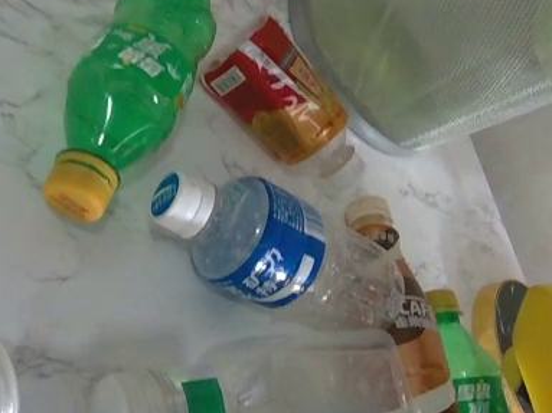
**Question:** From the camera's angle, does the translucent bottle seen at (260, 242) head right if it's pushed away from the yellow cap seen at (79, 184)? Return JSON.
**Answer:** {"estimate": "yes"}

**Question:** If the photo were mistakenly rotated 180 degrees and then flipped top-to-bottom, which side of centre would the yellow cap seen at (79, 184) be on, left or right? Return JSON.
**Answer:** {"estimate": "right"}

